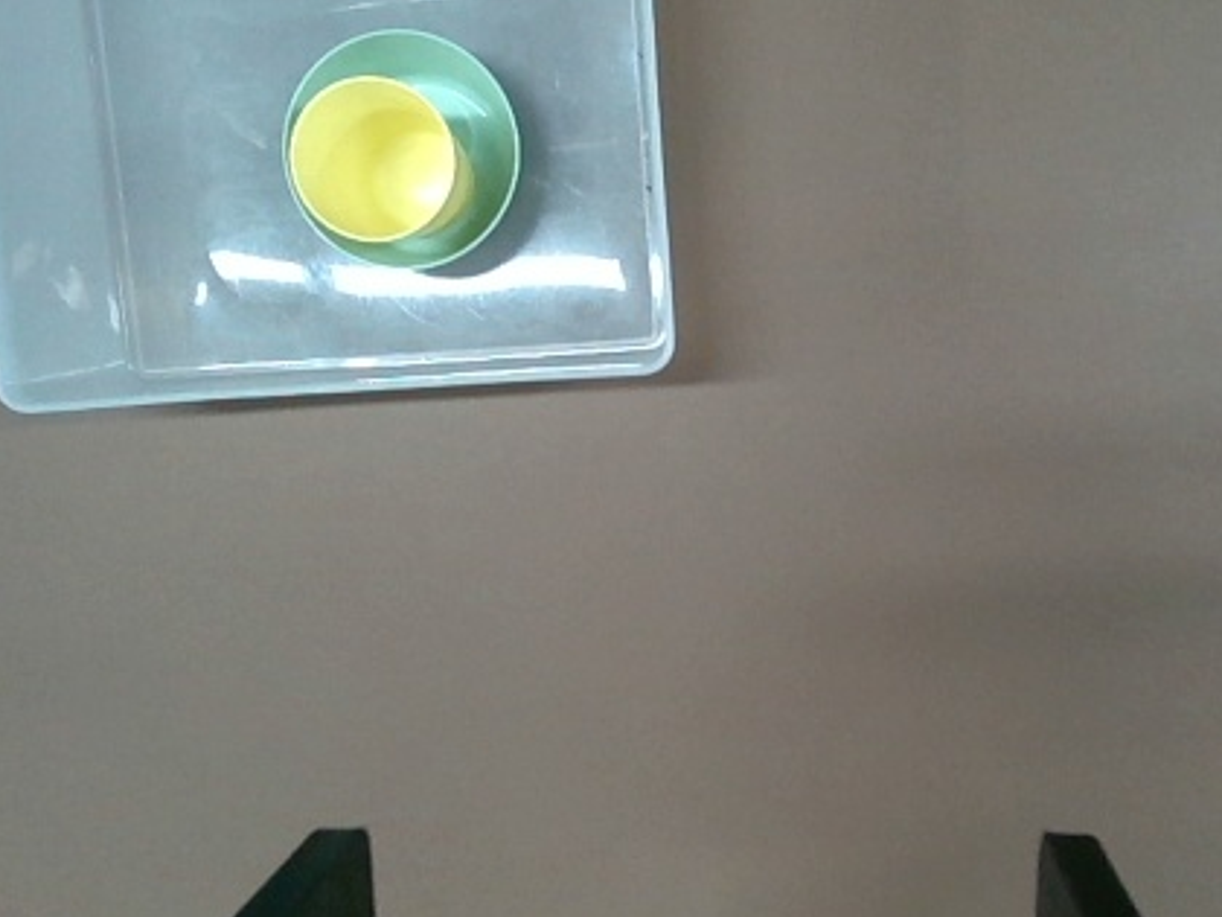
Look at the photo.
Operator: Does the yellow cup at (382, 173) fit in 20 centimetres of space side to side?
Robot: Yes.
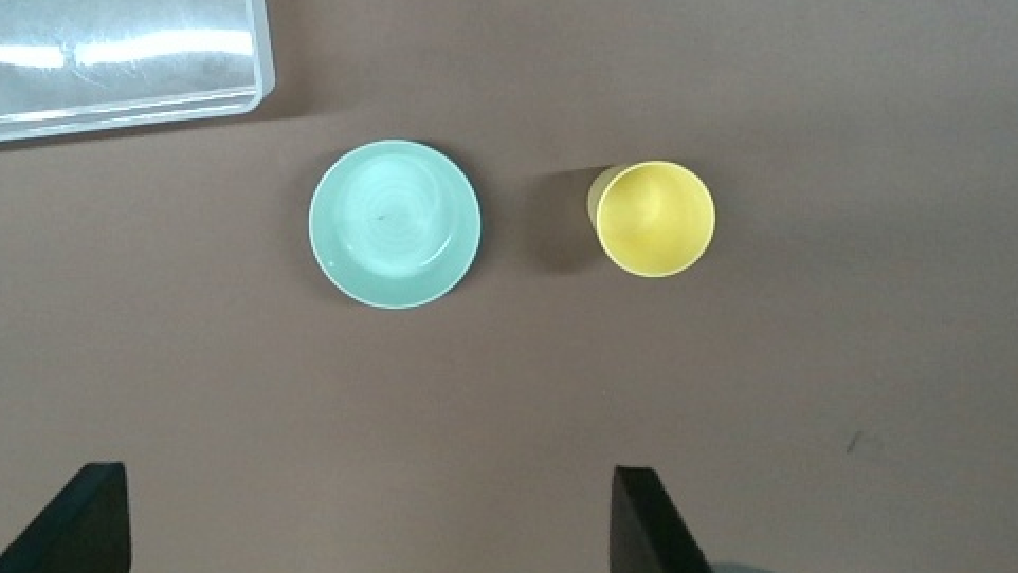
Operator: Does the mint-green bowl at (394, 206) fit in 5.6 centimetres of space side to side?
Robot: No.
